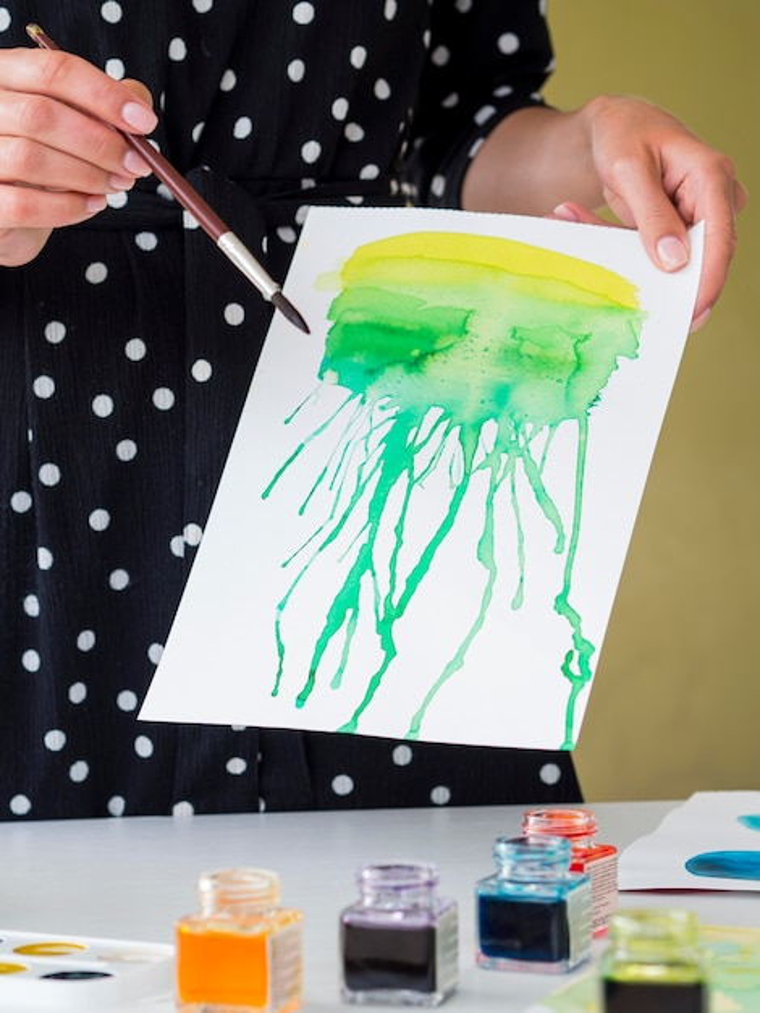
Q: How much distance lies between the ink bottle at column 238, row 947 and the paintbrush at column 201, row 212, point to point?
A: 1.5 ft.
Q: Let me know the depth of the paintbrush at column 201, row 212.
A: 4.1 ft.
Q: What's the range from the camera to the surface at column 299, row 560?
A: 4.1 ft.
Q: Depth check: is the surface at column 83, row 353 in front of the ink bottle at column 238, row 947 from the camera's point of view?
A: No.
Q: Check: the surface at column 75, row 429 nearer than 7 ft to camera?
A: Yes.
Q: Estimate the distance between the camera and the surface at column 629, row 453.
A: 4.1 ft.
